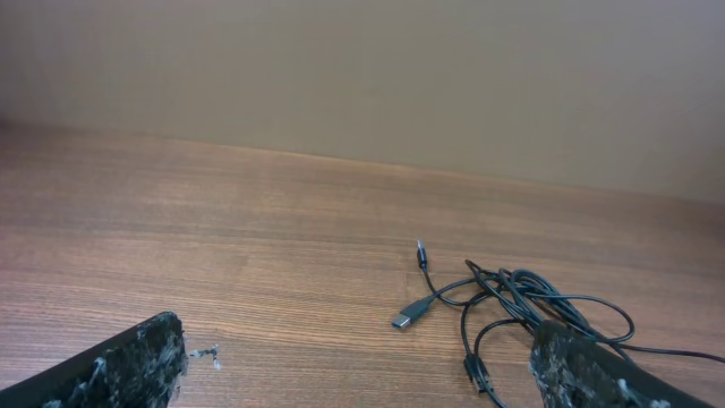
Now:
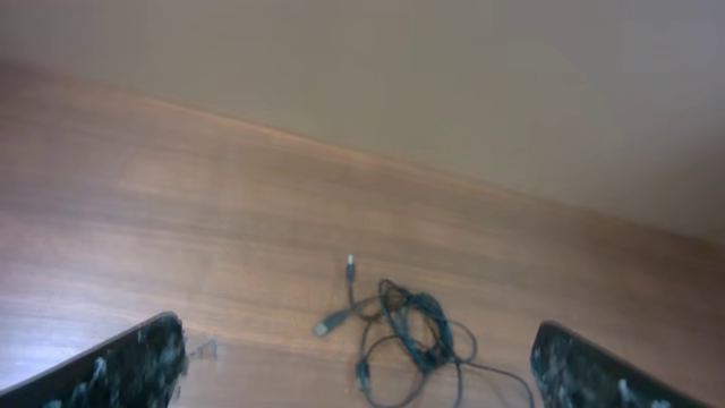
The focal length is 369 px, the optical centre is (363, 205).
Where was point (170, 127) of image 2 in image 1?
[196, 157]
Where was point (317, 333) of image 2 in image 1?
[398, 326]
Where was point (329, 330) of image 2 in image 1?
[412, 322]
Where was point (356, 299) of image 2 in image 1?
[437, 288]
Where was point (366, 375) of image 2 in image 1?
[483, 373]
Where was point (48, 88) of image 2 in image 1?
[75, 137]
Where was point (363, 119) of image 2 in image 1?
[397, 126]
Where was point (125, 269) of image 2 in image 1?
[138, 271]
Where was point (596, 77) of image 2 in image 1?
[638, 27]
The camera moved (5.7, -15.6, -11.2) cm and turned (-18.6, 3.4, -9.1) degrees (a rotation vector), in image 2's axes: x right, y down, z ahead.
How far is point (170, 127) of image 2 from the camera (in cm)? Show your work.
Same point in image 1: (196, 157)
Lens distortion: small
With the camera's turn undone = (196, 157) rotated by (18.6, -3.4, 9.1) degrees = (169, -12)
Parallax in y = -12 - 127 = -139 px
Pixels from centre = -12 - 205 = -217 px
Depth = (focal length × move down - pixels from centre × move ahead) / parallax = (369 × (-15.6) - (-217) × (-11.2)) / (-139) = (-5756.4 - 2430.4) / (-139) = -8186.8 / (-139) = 58.9 cm
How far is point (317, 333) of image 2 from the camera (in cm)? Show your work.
Same point in image 1: (398, 326)
Lens distortion: small
With the camera's turn undone = (398, 326) rotated by (18.6, -3.4, 9.1) degrees = (365, 204)
Parallax in y = 204 - 333 = -129 px
Pixels from centre = 204 - 205 = -1 px
Depth = (focal length × move down - pixels from centre × move ahead) / parallax = (369 × (-15.6) - (-1) × (-11.2)) / (-129) = (-5756.4 - 11.2) / (-129) = -5767.6 / (-129) = 44.7 cm
